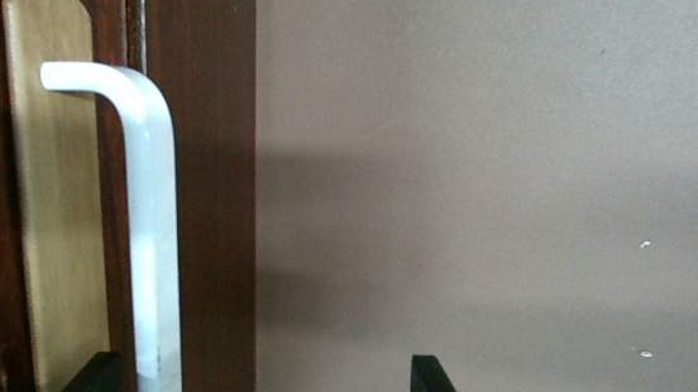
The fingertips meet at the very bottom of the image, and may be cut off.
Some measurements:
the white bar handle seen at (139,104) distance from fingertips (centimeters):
10
